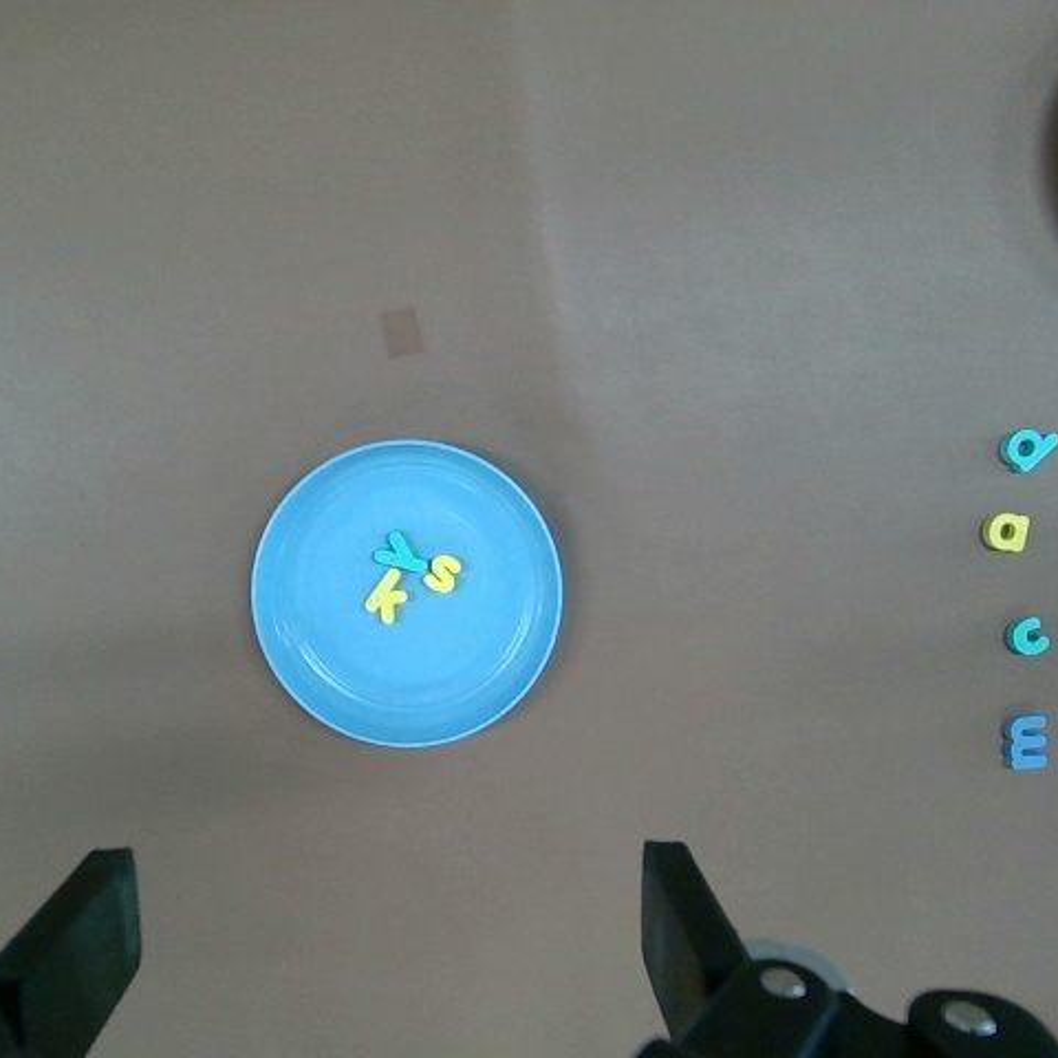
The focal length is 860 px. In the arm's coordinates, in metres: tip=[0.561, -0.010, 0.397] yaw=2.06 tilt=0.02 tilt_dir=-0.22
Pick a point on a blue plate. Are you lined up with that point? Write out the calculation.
Blue plate: pixel (406, 591)
Where the gripper would land: (440, 571)
Gap right in the picture ≈ -0.023 m
Gap up in the picture ≈ -0.014 m
Picture right, in the arm's axes = (cos(yaw), sin(yaw)) = (cos(2.06), sin(2.06)) = (-0.470, 0.883)
Picture up, in the arm's axes = (-sin(yaw), cos(yaw)) = (-0.883, -0.470)
Move = gap right × picture right + gap up × picture up = -0.023 × (-0.470, 0.883) + (-0.014) × (-0.883, -0.470) = (0.023, -0.014) m
Goal = tip + move = (0.561, -0.010) + (0.023, -0.014) = (0.584, -0.024) m
Length of the move = √(0.023² + (-0.014)²) = 0.027 m
Lined up (within 0.02 m)? 0.027 ≥ 0.02, so no
